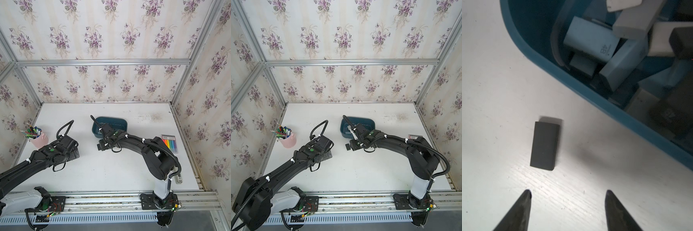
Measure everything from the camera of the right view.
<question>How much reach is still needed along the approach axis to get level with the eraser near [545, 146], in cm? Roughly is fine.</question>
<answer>5 cm along the approach axis.</answer>
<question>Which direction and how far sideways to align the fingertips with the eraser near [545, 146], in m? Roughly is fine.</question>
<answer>Estimate: 0.02 m to the left.</answer>
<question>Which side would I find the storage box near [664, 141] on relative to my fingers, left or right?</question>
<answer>Right!</answer>
